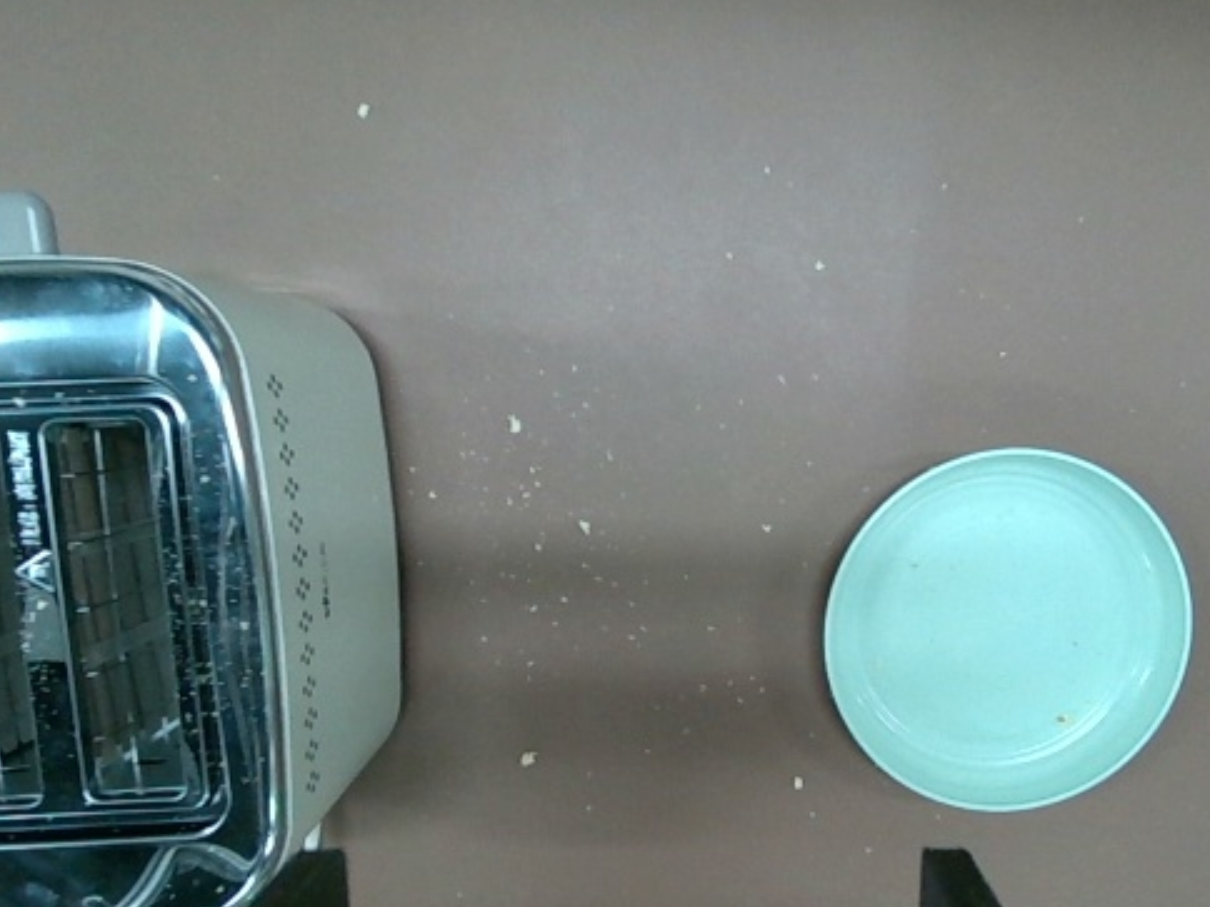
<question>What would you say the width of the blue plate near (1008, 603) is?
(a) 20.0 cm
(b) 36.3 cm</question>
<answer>a</answer>
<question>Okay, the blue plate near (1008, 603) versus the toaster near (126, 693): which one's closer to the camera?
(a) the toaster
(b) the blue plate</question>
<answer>a</answer>
